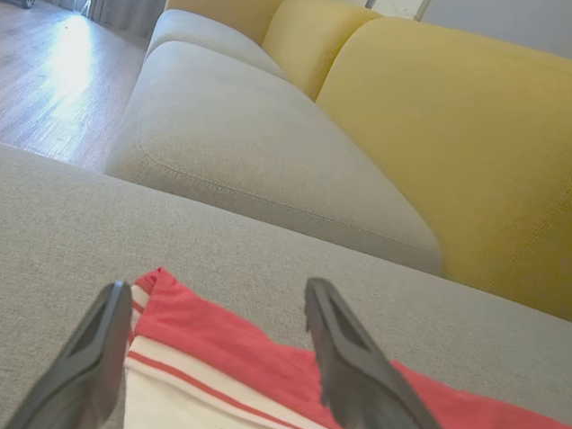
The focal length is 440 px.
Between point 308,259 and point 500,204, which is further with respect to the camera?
point 500,204

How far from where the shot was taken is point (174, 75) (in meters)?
0.971

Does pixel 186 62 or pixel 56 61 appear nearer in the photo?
pixel 186 62

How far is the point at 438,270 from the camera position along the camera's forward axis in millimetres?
785

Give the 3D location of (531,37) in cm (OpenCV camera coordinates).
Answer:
(64.6, -46.9, 131.3)

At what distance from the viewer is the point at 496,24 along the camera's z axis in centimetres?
145.9

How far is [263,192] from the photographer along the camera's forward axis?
25.26 inches

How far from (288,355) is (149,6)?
363.2 centimetres

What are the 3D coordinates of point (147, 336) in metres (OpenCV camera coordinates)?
(-0.068, 0.061, 0.207)

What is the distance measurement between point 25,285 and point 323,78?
5.392 ft

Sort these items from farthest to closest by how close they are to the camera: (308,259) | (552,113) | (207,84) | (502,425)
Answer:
(207,84) > (552,113) > (308,259) > (502,425)

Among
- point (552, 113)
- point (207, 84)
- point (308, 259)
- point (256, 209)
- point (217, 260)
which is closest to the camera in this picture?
point (217, 260)

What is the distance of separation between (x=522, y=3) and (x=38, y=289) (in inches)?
60.42

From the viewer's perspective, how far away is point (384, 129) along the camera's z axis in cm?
117.8

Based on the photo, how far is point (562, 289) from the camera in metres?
0.758

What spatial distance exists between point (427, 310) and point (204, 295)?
0.749 ft

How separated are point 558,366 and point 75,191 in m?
0.466

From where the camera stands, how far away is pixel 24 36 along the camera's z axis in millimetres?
2113

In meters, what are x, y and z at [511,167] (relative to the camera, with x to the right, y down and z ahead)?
(0.359, -0.073, 0.779)

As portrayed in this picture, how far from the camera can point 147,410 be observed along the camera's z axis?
0.186 metres

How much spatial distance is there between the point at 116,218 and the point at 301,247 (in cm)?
18.5

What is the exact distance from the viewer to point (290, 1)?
2.534 m

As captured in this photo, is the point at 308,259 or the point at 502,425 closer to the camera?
the point at 502,425
